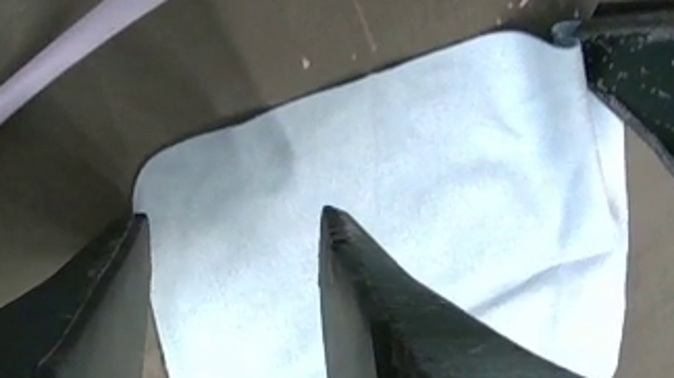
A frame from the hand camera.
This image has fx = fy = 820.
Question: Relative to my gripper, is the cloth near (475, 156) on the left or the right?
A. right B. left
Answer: A

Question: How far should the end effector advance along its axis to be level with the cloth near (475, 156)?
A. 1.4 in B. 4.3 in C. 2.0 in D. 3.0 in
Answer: A

